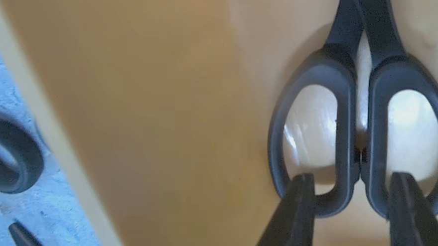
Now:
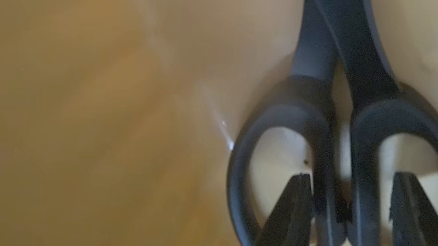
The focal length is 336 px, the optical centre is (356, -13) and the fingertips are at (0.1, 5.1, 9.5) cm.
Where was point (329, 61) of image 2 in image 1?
[356, 33]
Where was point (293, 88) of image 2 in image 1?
[328, 53]
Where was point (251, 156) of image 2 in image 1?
[291, 107]
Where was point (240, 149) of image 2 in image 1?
[283, 100]
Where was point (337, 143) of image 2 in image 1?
[357, 97]
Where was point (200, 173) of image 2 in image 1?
[256, 124]
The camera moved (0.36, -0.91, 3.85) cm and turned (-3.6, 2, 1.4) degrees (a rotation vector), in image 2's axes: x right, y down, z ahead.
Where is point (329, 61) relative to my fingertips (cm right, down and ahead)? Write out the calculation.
In image 1: (356, 33)
Lens distortion: small
With the camera's turn undone = (356, 33) rotated by (3.6, -2, -1.4) degrees = (345, 12)
Disparity in y = 12 - 61 = -49 px
Pixels from centre = 12 - (-13) = 25 px
Depth = (focal length * move down - pixels from centre * move ahead) / disparity = (336 * (-0.91) - 25 * 3.85) / (-49) = (-305.76 - 96.25) / (-49) = -402.01 / (-49) = 8.2 cm
Right of the camera = (x - centre x) * depth / focal length = (329 - 356) * 8.2 / 336 = -0.7 cm
Down from the camera = (y - centre y) * depth / focal length = (61 - (-13)) * 8.2 / 336 = 1.8 cm
Offset = (right, down, depth) - fingertips = (-0.7, 1.8, 8.2) - (0.1, 5.1, 9.5) = (-0.8, -3.3, -1.3) cm
Would closing now pinch that exact spot? no
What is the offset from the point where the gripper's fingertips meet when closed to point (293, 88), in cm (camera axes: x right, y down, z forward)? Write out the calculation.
In image 1: (328, 53)
Lens distortion: small
With the camera's turn undone = (328, 53) rotated by (3.6, -2, -1.4) degrees = (318, 32)
Disparity in y = 32 - 88 = -56 px
Pixels from centre = 32 - (-13) = 45 px
Depth = (focal length * move down - pixels from centre * move ahead) / disparity = (336 * (-0.91) - 45 * 3.85) / (-56) = (-305.76 - 173.25) / (-56) = -479.01 / (-56) = 8.6 cm
Right of the camera: about -1.6 cm
Down from the camera: about 2.4 cm
Offset = (right, down, depth) - fingertips = (-1.6, 2.4, 8.6) - (0.1, 5.1, 9.5) = (-1.7, -2.7, -0.9) cm
Would closing now pinch that exact spot? no
